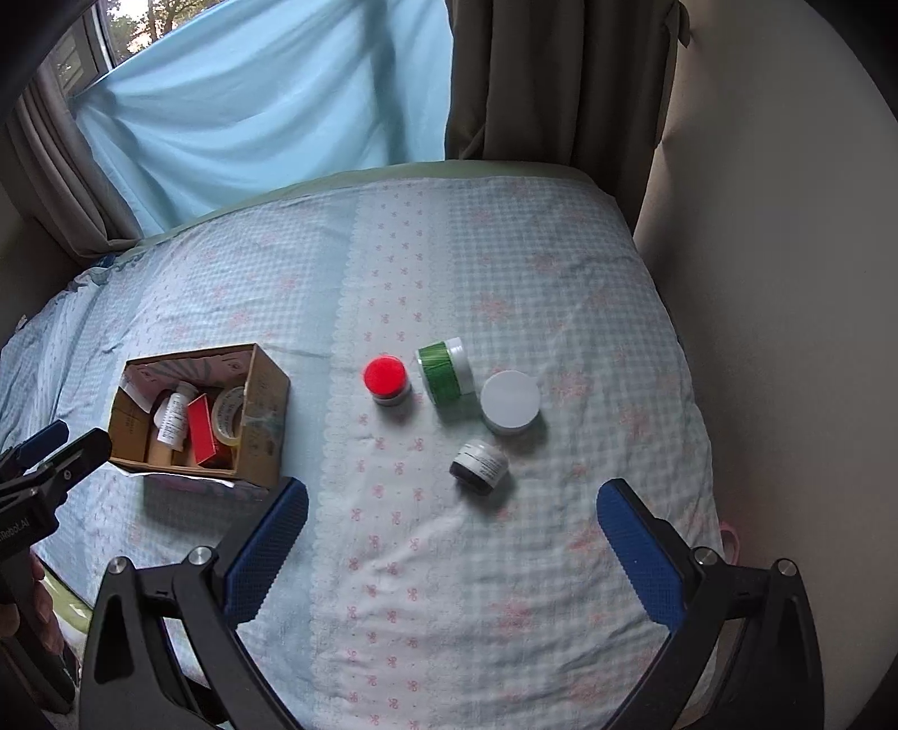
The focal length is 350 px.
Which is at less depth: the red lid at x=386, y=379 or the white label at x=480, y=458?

white label

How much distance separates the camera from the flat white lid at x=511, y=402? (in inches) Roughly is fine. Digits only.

15

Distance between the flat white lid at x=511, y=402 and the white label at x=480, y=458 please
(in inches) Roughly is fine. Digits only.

3

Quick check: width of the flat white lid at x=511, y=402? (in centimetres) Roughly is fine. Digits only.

7

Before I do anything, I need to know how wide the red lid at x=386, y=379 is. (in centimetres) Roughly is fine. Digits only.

5

